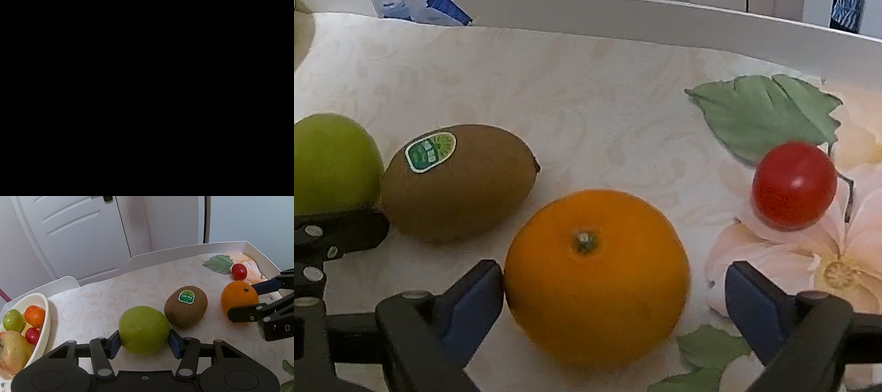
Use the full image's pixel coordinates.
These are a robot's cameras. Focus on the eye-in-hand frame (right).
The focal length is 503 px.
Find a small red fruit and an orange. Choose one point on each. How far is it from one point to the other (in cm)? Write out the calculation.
Small red fruit: pixel (794, 183), depth ≈ 17.2 cm
Orange: pixel (598, 276), depth ≈ 13.8 cm
Offset across the image ≈ 7.4 cm
Depth offset = 17.2 - 13.8 = 3.4 cm
Straight-line distance = √(offset across the image² + depth offset²) = √(7.4² + 3.4²) = 8.1 cm
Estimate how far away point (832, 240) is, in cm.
17.6
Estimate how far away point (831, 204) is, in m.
0.18
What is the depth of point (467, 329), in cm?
10.7
